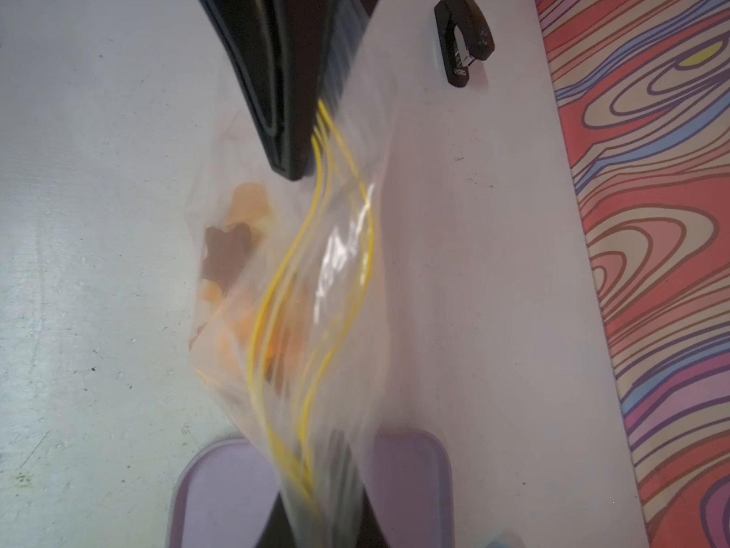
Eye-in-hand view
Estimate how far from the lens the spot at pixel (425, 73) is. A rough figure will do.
380 millimeters

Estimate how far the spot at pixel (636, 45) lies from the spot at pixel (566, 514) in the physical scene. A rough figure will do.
548 millimeters

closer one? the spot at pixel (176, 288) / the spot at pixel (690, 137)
the spot at pixel (176, 288)

